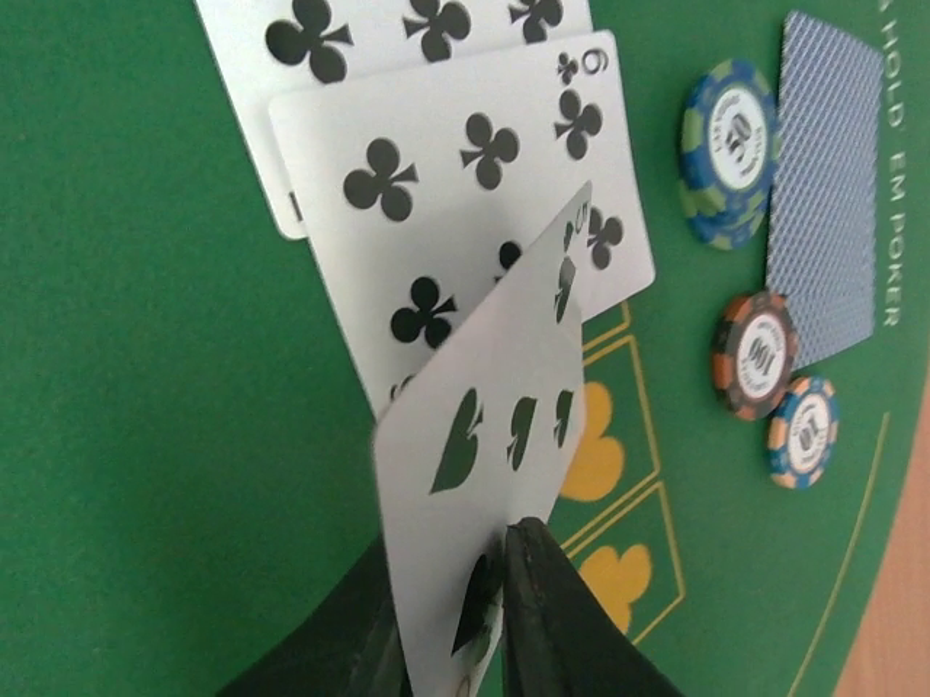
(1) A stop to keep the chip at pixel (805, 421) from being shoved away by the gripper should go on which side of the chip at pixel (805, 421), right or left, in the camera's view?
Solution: Right.
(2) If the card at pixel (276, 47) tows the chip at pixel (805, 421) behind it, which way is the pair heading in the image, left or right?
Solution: Left.
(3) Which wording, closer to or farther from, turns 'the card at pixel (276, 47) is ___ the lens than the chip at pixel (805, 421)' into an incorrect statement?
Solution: Farther from.
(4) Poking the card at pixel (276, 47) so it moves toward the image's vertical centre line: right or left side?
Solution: Left.
